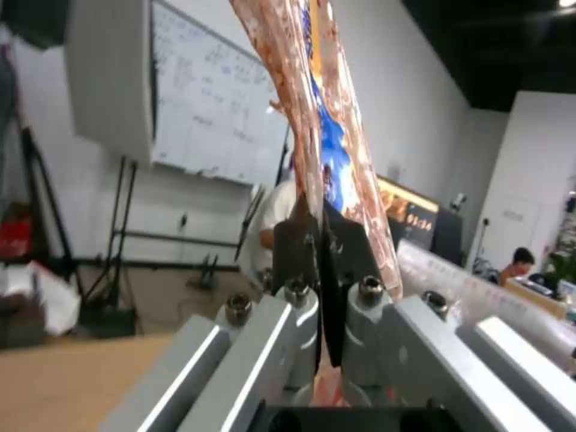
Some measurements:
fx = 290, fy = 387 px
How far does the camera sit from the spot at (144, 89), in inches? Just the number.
51.5

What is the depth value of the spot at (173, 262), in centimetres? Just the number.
300.6

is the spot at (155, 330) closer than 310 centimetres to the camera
Yes

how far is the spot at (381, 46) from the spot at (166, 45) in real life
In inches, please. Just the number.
114.9

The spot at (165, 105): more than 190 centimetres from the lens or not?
Yes

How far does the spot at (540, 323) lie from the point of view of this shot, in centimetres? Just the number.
42.4

